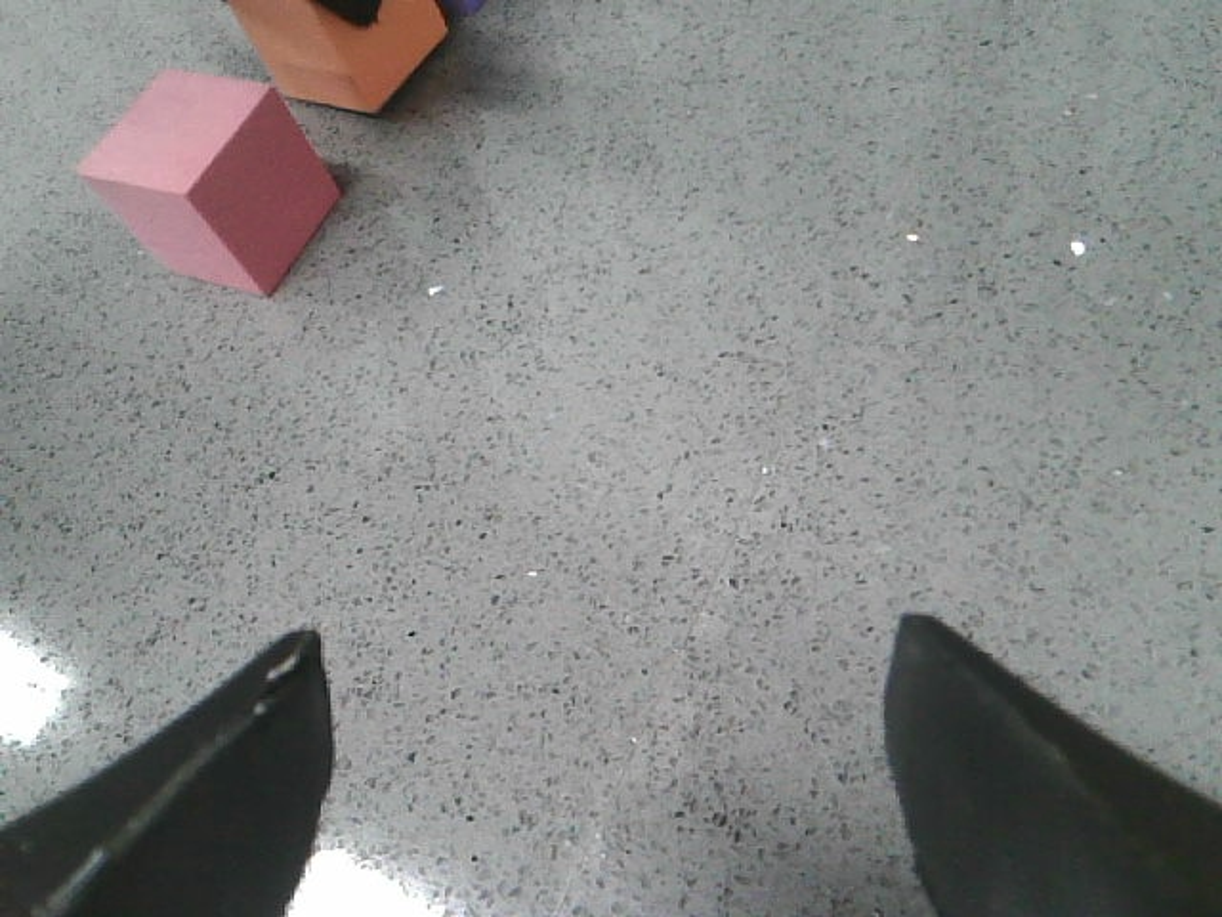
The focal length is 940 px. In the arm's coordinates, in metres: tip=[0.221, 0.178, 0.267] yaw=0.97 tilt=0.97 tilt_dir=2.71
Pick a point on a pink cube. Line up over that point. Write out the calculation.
Pink cube: at (210, 170)
Going straight down, the gripper lands at: (775, 888)
Error right in the picture ≈ -0.172 m
Error up in the picture ≈ 0.236 m
Picture right, in the arm's axes = (cos(yaw), sin(yaw)) = (cos(0.97), sin(0.97)) = (0.565, 0.825)
Picture up, in the arm's axes = (-sin(yaw), cos(yaw)) = (-0.825, 0.565)
Move = error right · picture right + error up · picture up = -0.172 · (0.565, 0.825) + 0.236 · (-0.825, 0.565) = (-0.292, -0.009) m
New position = tip + move = (0.221, 0.178) + (-0.292, -0.009) = (-0.071, 0.169) m
Distance to move = √((-0.292)² + (-0.009)²) = 0.292 m
Lined up before moving (within 0.02 m)? 0.292 ≥ 0.02, so no
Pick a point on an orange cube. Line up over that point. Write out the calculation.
Orange cube: at (325, 58)
Going straight down, the gripper lands at: (775, 888)
Error right in the picture ≈ -0.152 m
Error up in the picture ≈ 0.325 m
Picture right, in the arm's axes = (cos(yaw), sin(yaw)) = (cos(0.97), sin(0.97)) = (0.565, 0.825)
Picture up, in the arm's axes = (-sin(yaw), cos(yaw)) = (-0.825, 0.565)
Move = error right · picture right + error up · picture up = -0.152 · (0.565, 0.825) + 0.325 · (-0.825, 0.565) = (-0.354, 0.058) m
New position = tip + move = (0.221, 0.178) + (-0.354, 0.058) = (-0.133, 0.236) m
Distance to move = √((-0.354)² + 0.058²) = 0.359 m
Lined up before moving (within 0.02 m)? 0.359 ≥ 0.02, so no
